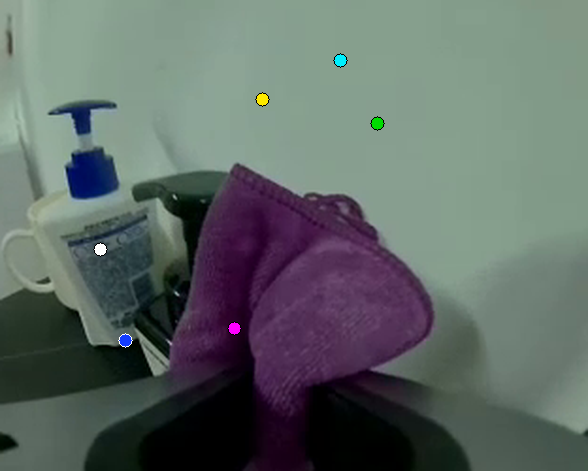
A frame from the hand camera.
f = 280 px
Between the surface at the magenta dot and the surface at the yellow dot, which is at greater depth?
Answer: When the surface at the magenta dot and the surface at the yellow dot are compared by camera distance, the farther is the surface at the yellow dot.
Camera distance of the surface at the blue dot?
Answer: In camera coordinates, the surface at the blue dot has a depth of 0.188 metres.
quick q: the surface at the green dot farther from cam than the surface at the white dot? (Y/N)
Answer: N
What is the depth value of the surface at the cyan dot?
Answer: The image puts the surface at the cyan dot at a depth of 0.098 metres.
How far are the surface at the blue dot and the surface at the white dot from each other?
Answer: Straight-line distance, the surface at the blue dot to the surface at the white dot: 0.078 metres.
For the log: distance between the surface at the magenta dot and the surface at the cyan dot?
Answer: The surface at the magenta dot and the surface at the cyan dot sit about 0.108 metres from each other.
